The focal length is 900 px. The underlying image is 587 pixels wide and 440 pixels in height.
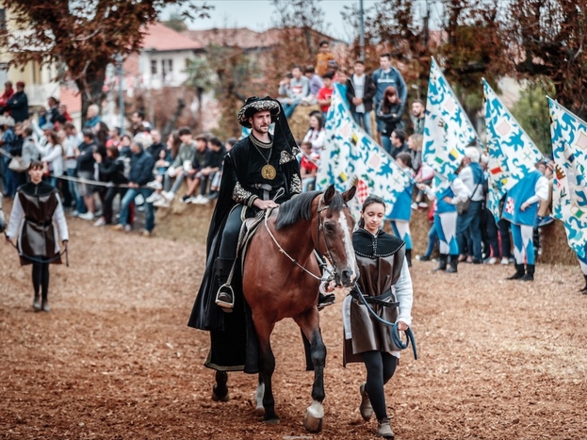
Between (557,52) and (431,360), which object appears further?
(557,52)

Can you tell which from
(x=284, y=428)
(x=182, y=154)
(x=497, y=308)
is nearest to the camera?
(x=284, y=428)

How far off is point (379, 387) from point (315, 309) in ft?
3.74

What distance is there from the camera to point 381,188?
15352mm

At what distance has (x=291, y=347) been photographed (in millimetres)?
12047

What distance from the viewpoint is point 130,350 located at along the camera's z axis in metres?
12.1

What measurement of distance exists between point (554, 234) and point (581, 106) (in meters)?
2.27

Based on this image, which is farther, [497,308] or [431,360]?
[497,308]

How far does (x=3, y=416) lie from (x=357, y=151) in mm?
8757

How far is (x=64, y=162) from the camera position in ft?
79.2

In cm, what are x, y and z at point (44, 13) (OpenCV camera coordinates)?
(-359, -298, 1295)

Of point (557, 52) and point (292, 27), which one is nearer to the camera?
point (557, 52)

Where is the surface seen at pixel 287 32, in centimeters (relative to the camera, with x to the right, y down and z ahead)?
(-19, -617, 2952)

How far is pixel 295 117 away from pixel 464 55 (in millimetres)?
4014

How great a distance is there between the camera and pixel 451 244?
15.2 meters

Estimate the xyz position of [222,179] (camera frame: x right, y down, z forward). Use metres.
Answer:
(-0.68, -0.39, 8.66)

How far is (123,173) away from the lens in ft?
74.6

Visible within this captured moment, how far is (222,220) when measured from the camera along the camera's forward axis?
8878 mm

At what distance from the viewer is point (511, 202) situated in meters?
14.2

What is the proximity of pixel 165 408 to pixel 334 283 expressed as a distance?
8.67 ft

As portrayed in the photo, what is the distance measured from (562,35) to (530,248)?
14.2ft

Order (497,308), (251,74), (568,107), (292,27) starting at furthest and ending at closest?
(251,74), (292,27), (568,107), (497,308)

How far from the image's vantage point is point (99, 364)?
37.0 feet
